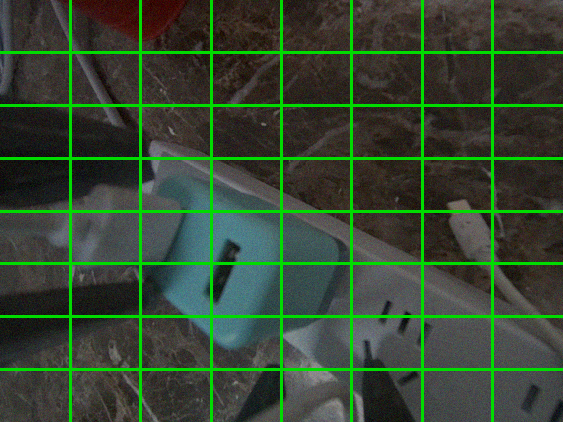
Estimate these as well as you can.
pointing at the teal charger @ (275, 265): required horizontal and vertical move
1.1 centimetres to the left, 4.7 centimetres up
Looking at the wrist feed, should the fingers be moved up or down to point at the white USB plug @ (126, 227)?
up
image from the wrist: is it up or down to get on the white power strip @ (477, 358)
up
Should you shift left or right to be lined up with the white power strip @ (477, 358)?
right
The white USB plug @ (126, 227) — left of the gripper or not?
yes
